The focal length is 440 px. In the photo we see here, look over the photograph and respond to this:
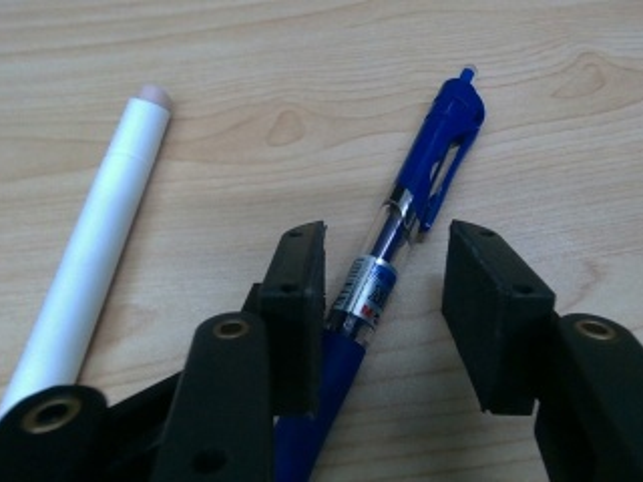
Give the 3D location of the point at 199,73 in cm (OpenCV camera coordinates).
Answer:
(-4.3, -6.0, 15.7)

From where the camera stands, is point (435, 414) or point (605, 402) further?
point (435, 414)

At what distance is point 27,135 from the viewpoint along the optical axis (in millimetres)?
151

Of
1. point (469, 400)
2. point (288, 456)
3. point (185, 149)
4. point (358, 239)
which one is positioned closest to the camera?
point (288, 456)

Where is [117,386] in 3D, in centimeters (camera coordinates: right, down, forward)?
(-4.9, 3.5, 10.8)

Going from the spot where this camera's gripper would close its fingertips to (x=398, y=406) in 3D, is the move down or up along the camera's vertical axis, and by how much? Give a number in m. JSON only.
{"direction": "down", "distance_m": 0.031}

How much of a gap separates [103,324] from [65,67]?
0.107 metres

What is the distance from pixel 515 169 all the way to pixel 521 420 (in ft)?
0.227

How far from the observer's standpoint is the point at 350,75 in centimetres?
14.9

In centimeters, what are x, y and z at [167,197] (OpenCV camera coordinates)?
(-4.6, -1.3, 13.3)

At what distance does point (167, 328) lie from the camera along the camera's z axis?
114 mm

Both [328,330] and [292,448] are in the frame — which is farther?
[328,330]

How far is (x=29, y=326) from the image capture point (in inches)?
4.65

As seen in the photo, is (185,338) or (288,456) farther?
(185,338)

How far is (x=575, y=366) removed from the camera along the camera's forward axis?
2.26 inches

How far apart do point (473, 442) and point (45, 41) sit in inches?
7.98

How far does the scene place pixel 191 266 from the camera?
121 mm

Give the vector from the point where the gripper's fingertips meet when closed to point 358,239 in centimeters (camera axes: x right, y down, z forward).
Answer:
(-0.4, -0.7, 0.8)

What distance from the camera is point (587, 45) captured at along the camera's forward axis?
0.476 ft

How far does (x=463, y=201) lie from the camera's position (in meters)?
0.122

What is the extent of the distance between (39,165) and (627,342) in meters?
0.163

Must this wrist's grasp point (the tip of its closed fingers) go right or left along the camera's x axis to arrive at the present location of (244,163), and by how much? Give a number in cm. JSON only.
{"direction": "left", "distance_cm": 3.8}

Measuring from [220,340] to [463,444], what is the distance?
0.062 metres

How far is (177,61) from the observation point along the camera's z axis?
16.1cm

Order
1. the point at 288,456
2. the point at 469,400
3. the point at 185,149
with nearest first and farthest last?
the point at 288,456 < the point at 469,400 < the point at 185,149

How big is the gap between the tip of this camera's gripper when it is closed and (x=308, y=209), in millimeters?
27

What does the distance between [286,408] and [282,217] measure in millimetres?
62
